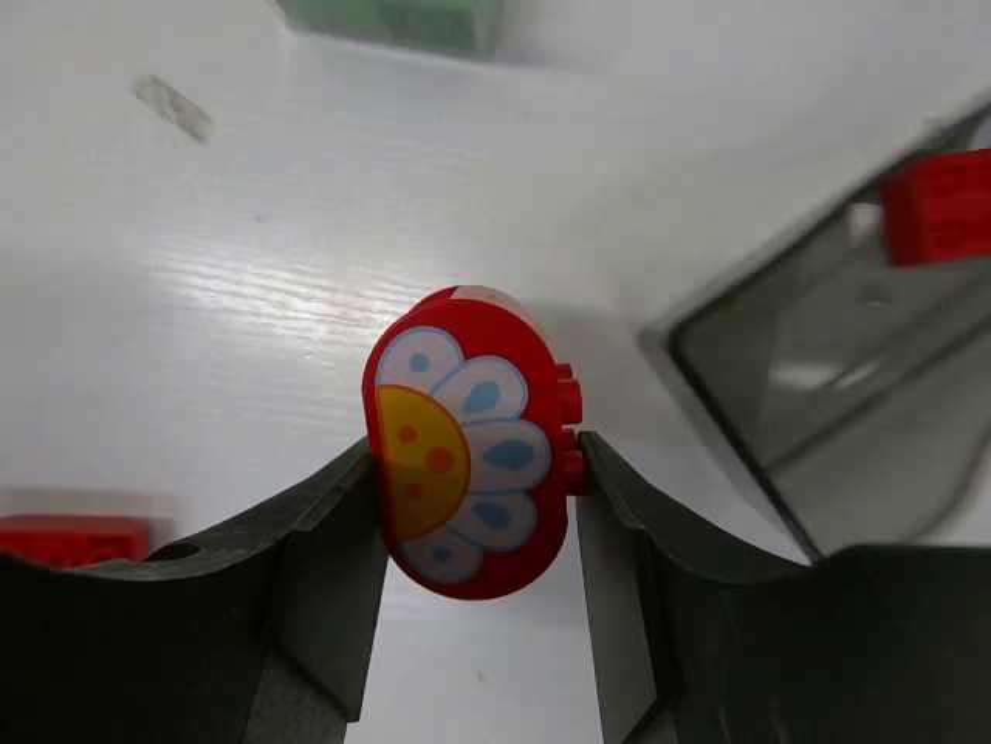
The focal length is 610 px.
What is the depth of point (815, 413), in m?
0.208
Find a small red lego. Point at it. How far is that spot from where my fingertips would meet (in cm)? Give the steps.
Where the fingertips would meet: pixel (485, 445), depth ≈ 14.9 cm
Small red lego: pixel (937, 202), depth ≈ 18.5 cm
Ahead = object depth - fingertip depth = 18.5 - 14.9 = 3.6 cm
Right of the fingertips ≈ 13.8 cm
Down from the fingertips ≈ -7.0 cm
Total distance = √(ahead² + right² + down²) = √(3.6² + 13.8² + (-7.0)²) = 15.9 cm
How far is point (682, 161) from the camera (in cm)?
20.4
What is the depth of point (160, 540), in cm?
21.6
